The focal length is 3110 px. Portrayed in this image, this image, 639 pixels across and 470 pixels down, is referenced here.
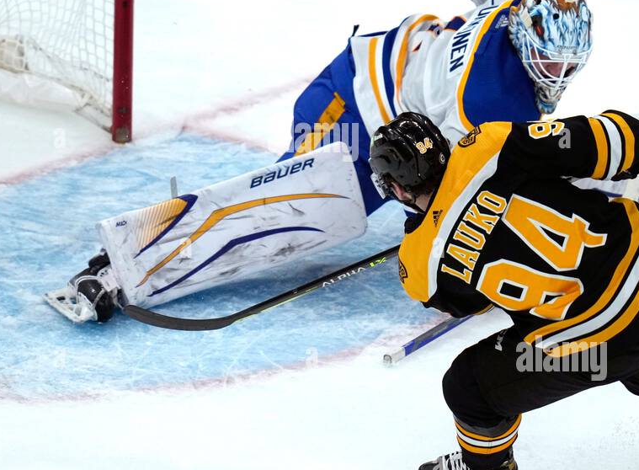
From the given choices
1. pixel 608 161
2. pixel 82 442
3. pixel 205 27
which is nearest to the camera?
pixel 608 161

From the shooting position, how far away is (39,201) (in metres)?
7.71

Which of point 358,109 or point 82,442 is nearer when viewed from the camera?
point 82,442

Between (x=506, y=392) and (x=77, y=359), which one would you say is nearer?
(x=506, y=392)

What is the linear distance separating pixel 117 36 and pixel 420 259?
3.33m

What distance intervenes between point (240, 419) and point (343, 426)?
0.20m

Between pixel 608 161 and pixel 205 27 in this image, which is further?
pixel 205 27

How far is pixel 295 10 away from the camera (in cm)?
1004

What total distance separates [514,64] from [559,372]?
1.38 m

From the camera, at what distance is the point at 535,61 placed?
603 centimetres

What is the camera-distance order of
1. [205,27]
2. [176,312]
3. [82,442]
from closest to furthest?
[82,442], [176,312], [205,27]

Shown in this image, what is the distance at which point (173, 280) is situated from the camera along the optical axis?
6768mm

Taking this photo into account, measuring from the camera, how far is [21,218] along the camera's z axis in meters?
7.54

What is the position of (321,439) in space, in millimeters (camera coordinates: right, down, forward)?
(3, 381, 5805)

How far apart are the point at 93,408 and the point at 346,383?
532 mm

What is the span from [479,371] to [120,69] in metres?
3.33

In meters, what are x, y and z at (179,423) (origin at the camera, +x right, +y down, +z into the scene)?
(-0.26, 0.36, 5.90)

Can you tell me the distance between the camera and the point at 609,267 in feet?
15.7

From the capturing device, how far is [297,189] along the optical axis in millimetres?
6859

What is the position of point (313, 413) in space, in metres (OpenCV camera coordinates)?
(-0.01, 0.34, 5.99)

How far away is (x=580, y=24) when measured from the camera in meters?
5.96

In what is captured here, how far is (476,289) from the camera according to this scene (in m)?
4.87

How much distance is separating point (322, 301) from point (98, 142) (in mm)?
1627
